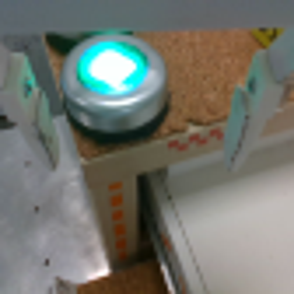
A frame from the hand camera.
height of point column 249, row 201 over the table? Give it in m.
Its height is 0.338 m.
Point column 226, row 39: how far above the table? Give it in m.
Its height is 0.452 m.
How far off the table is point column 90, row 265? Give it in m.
It's 0.000 m up.
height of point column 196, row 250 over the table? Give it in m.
Its height is 0.338 m.
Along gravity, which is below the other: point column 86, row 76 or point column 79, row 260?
It's point column 79, row 260.
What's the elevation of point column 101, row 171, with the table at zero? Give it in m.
It's 0.430 m up.
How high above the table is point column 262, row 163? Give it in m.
It's 0.337 m up.
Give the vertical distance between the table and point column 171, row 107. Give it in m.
Its height is 0.452 m.
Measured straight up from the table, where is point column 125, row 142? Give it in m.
It's 0.450 m up.
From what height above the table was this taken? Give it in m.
The camera is at 0.657 m.
